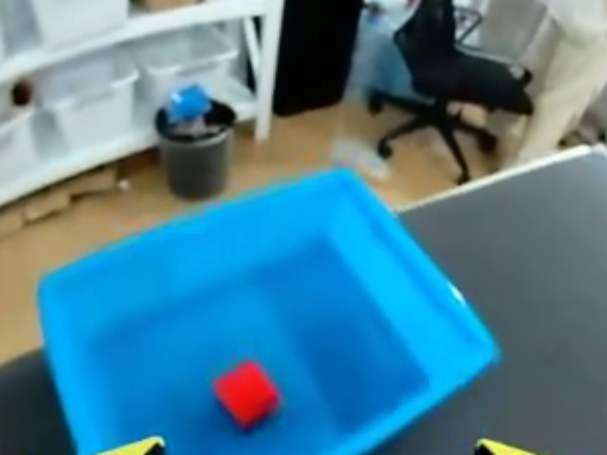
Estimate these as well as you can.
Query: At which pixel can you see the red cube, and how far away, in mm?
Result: (x=248, y=394), 227 mm
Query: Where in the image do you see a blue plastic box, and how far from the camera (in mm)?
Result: (x=136, y=328), 272 mm
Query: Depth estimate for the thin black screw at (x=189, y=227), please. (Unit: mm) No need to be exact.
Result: I can't spot any thin black screw.
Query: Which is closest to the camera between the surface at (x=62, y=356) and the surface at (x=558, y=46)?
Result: the surface at (x=62, y=356)
